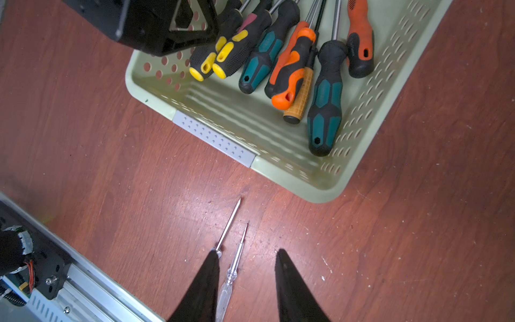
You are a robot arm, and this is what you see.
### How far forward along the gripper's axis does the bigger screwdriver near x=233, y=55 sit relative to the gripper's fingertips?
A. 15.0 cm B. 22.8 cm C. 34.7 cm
A

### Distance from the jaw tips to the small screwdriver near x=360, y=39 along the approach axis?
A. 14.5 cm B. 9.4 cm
A

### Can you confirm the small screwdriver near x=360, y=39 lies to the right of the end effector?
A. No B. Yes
B

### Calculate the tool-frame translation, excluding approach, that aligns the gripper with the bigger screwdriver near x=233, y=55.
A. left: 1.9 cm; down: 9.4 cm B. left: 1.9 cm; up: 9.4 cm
B

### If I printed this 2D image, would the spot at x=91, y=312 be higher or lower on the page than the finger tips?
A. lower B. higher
A

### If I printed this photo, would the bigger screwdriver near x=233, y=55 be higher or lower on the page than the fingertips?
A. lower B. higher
B

